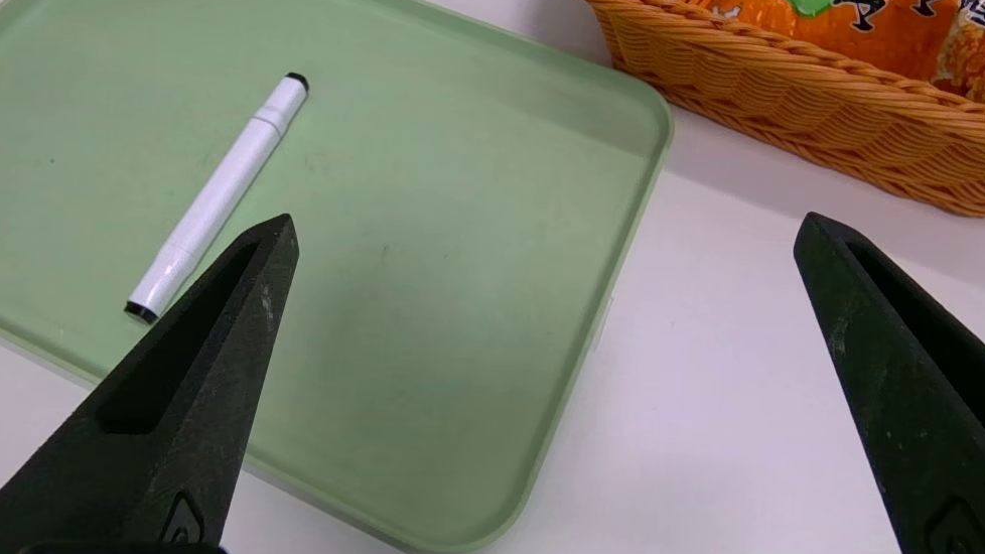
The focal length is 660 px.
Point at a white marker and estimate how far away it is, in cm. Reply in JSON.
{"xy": [184, 247], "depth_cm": 30.4}
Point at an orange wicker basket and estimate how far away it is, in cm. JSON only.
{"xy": [954, 154], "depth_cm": 29.6}
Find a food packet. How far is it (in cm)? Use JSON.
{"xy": [928, 20], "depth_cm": 30.7}
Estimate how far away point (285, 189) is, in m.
0.337
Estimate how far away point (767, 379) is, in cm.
30.2
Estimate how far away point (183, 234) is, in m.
0.306
